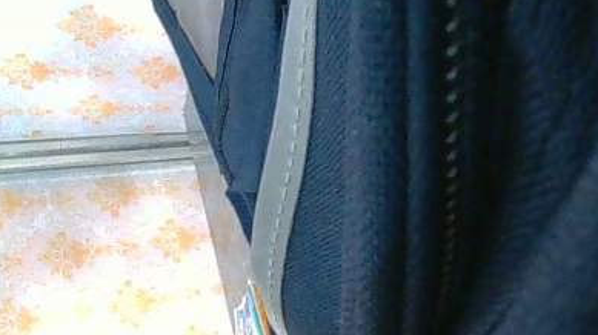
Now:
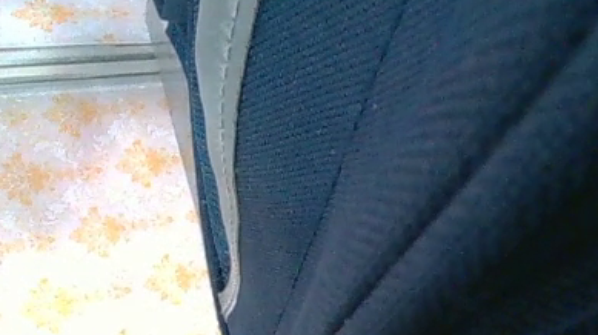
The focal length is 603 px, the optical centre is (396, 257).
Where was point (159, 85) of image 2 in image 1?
[191, 168]
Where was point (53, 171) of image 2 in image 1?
[93, 247]
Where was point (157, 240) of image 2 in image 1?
[185, 311]
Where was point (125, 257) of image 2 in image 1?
[155, 327]
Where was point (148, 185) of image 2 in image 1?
[178, 260]
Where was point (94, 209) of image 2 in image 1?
[128, 283]
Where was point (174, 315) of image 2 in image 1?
out of view
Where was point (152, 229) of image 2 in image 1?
[181, 301]
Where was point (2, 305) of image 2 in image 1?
out of view
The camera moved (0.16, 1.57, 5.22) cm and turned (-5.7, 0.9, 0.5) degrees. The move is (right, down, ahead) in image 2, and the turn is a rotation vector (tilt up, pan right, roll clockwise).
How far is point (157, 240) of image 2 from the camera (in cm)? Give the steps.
Match in image 1: (185, 311)
Lens distortion: small
With the camera's turn undone = (185, 311) rotated by (5.7, -0.9, -0.5) degrees = (175, 253)
Parallax in x = 175 - 157 = 18 px
Pixels from centre = 175 - 396 = -221 px
Depth = (focal length * move right - pixels from centre * move ahead) / parallax = (603 * 0.16 - (-221) * 5.22) / 18 = (96.48 - (-1153.62)) / 18 = 1250.1 / 18 = 69.4 cm
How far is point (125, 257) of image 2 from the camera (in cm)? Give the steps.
Match in image 1: (155, 327)
Lens distortion: small
With the camera's turn undone = (155, 327) rotated by (5.7, -0.9, -0.5) degrees = (146, 269)
Parallax in x = 146 - 125 = 21 px
Pixels from centre = 146 - 396 = -250 px
Depth = (focal length * move right - pixels from centre * move ahead) / parallax = (603 * 0.16 - (-250) * 5.22) / 21 = (96.48 - (-1305)) / 21 = 1401.48 / 21 = 66.7 cm
